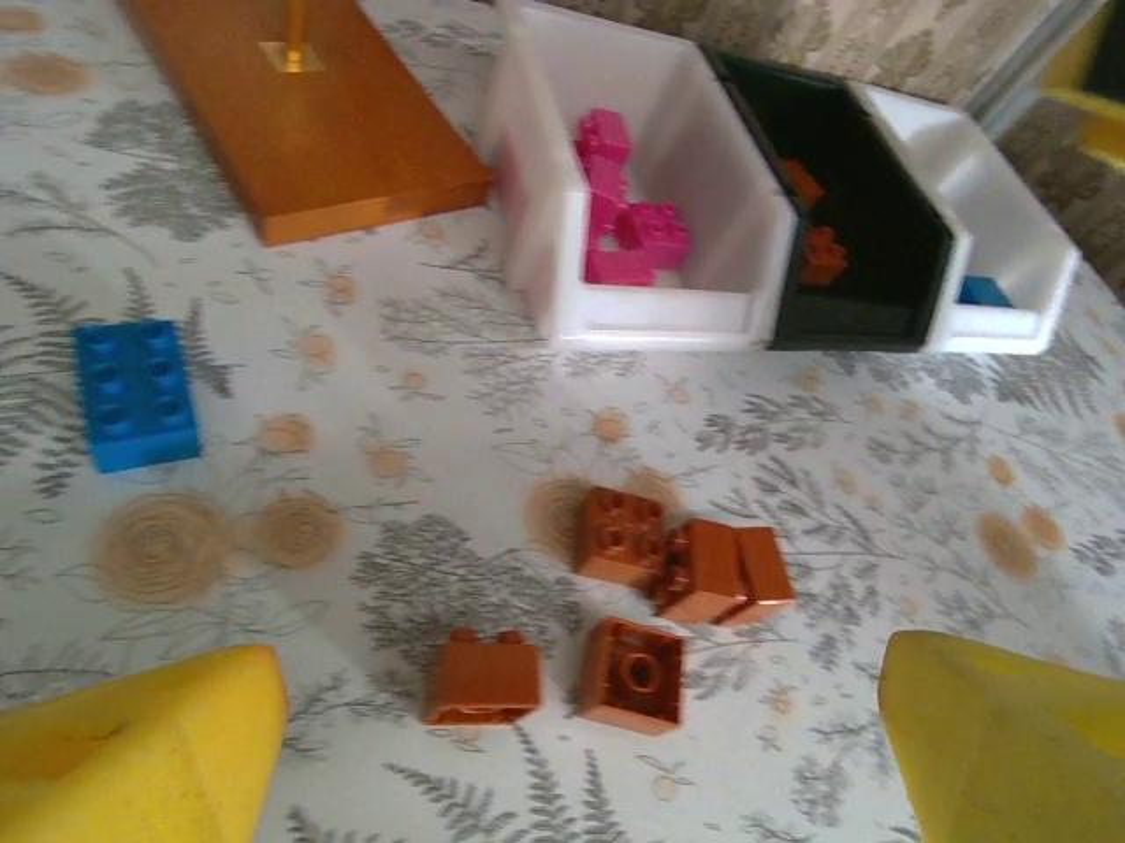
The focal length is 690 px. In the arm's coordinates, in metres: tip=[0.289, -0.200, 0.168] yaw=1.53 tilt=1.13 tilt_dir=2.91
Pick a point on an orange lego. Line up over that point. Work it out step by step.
Orange lego: at (630, 689)
Where the gripper would land: (395, 812)
Gap right in the image ≈ 0.071 m
Gap up in the image ≈ 0.037 m
Image right, in the arm's axes = (cos(yaw), sin(yaw)) = (cos(1.53), sin(1.53)) = (0.041, 0.999)
Image up, in the arm's axes = (-sin(yaw), cos(yaw)) = (-0.999, 0.041)
Move = gap right × image right + gap up × image up = 0.071 × (0.041, 0.999) + 0.037 × (-0.999, 0.041) = (-0.034, 0.072) m
New position = tip + move = (0.289, -0.200) + (-0.034, 0.072) = (0.255, -0.128) m
Distance to move = √((-0.034)² + 0.072²) = 0.080 m
Already lined up (within 0.02 m)? 0.080 ≥ 0.02, so no
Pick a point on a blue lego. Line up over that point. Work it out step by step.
Blue lego: at (134, 385)
Where the gripper would land: (395, 812)
Gap right in the image ≈ -0.108 m
Gap up in the image ≈ 0.118 m
Image right, in the arm's axes = (cos(yaw), sin(yaw)) = (cos(1.53), sin(1.53)) = (0.041, 0.999)
Image up, in the arm's axes = (-sin(yaw), cos(yaw)) = (-0.999, 0.041)
Move = gap right × image right + gap up × image up = -0.108 × (0.041, 0.999) + 0.118 × (-0.999, 0.041) = (-0.122, -0.103) m
New position = tip + move = (0.289, -0.200) + (-0.122, -0.103) = (0.167, -0.303) m
Distance to move = √((-0.122)² + (-0.103)²) = 0.160 m
Already lined up (within 0.02 m)? 0.160 ≥ 0.02, so no
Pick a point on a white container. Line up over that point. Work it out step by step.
White container: at (568, 62)
Where the gripper would land: (395, 812)
Gap right in the image ≈ 0.032 m
Gap up in the image ≈ 0.351 m
Image right, in the arm's axes = (cos(yaw), sin(yaw)) = (cos(1.53), sin(1.53)) = (0.041, 0.999)
Image up, in the arm's axes = (-sin(yaw), cos(yaw)) = (-0.999, 0.041)
Move = gap right × image right + gap up × image up = 0.032 × (0.041, 0.999) + 0.351 × (-0.999, 0.041) = (-0.349, 0.046) m
New position = tip + move = (0.289, -0.200) + (-0.349, 0.046) = (-0.060, -0.154) m
Distance to move = √((-0.349)² + 0.046²) = 0.352 m
Already lined up (within 0.02 m)? 0.352 ≥ 0.02, so no
